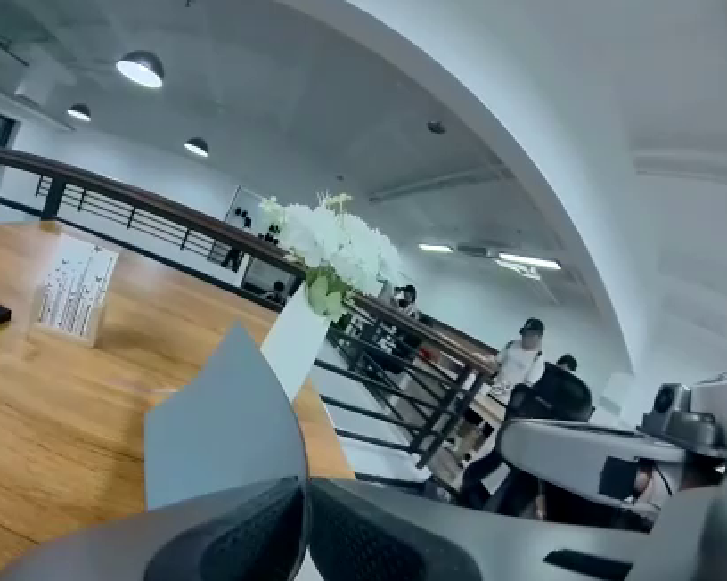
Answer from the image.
Point [362, 453] sits 1680 millimetres from the camera.
Taking depth into account, point [417, 469] and point [287, 323] are 2027 millimetres apart.
From the lens, point [287, 323] is about 322 millimetres away.
The distance from point [432, 417] to point [122, 457] is 1911 millimetres.
Between point [122, 457] and point [432, 417], the object deeper in the scene is point [432, 417].
From the lens, point [289, 223] is about 268 millimetres away.
